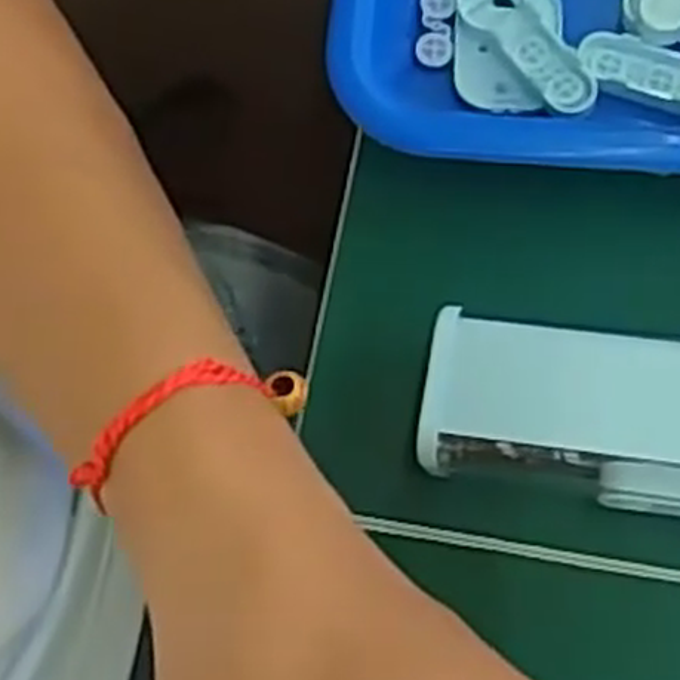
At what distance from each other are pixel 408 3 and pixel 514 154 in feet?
0.208

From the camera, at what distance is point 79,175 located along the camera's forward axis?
267mm

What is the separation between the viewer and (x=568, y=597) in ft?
0.926

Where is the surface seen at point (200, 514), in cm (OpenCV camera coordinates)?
(-2.5, 3.2, 21.8)

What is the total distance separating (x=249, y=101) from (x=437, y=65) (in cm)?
28.8

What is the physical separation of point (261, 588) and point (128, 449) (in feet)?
0.136

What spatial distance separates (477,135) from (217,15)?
0.307m

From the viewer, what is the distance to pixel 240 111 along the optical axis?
23.16 inches

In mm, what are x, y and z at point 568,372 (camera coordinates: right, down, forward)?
(54, 8, 263)

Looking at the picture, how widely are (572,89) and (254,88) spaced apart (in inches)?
12.21

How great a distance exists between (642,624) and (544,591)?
0.025 m

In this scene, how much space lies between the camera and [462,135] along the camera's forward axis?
28.2 centimetres

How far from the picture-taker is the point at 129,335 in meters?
0.280

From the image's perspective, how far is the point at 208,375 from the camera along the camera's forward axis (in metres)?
0.232

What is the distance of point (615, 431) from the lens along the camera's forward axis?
0.836 ft

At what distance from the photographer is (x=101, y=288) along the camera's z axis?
10.89 inches

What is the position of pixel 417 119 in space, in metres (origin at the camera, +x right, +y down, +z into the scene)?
(0.020, -0.056, 0.284)

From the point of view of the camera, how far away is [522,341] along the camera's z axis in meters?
0.271
